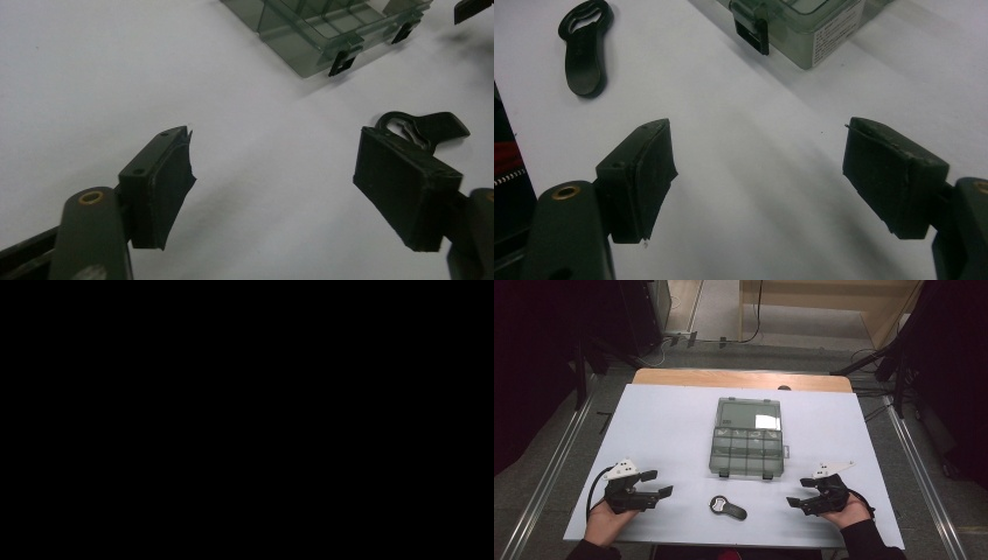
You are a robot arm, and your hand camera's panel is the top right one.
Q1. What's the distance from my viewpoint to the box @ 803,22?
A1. 11.3 centimeters

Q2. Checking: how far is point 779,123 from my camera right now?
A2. 13.8 centimeters

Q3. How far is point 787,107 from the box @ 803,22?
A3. 4.4 centimeters

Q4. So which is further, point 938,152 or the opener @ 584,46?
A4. the opener @ 584,46

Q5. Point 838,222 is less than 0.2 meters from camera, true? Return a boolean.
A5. true

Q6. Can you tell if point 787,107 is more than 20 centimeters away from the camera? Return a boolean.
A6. false

